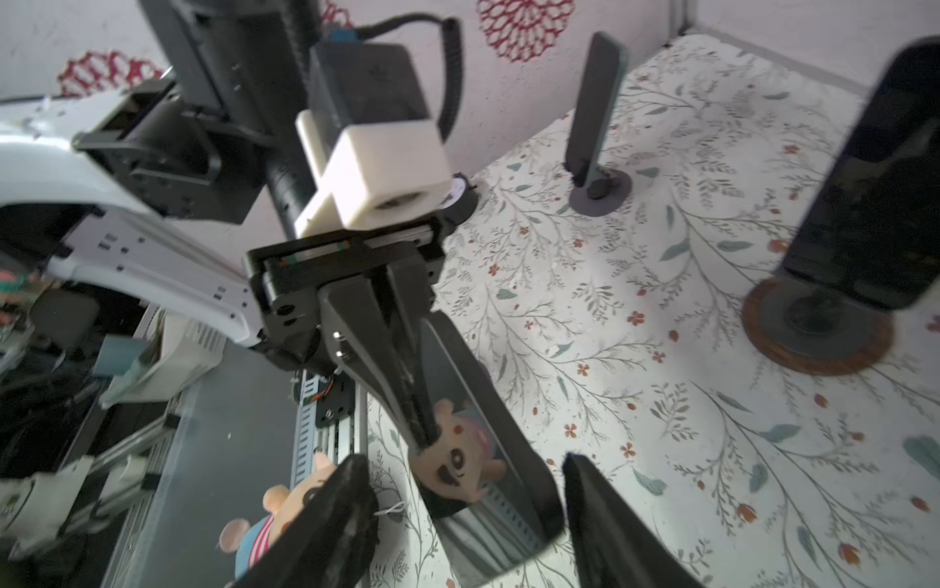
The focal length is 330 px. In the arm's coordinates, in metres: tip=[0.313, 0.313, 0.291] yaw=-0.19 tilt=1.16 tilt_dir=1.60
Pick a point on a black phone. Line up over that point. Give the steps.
Black phone: at (605, 68)
Going straight down, the gripper lands at: (603, 522)
Offset right in the picture: about 0.116 m
Offset up in the picture: about 0.357 m
Picture right, in the arm's axes = (cos(yaw), sin(yaw)) = (cos(-0.19), sin(-0.19)) = (0.982, -0.189)
Picture up, in the arm's axes = (-sin(yaw), cos(yaw)) = (0.189, 0.982)
Move = offset right * picture right + offset up * picture up = 0.116 * (0.982, -0.189) + 0.357 * (0.189, 0.982) = (0.181, 0.329) m
Goal = tip + move = (0.313, 0.313) + (0.181, 0.329) = (0.494, 0.642) m
Length of the move = sqrt(0.181^2 + 0.329^2) = 0.376 m
Lined up to begin with (within 0.02 m)? 0.376 >= 0.02, so no
